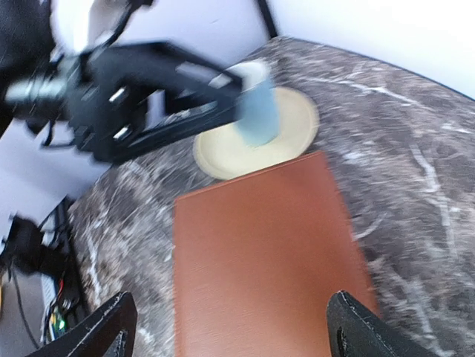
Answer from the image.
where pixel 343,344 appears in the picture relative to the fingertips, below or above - Below.
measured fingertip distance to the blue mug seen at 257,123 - 289 mm.
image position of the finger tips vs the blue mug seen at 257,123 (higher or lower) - Lower.
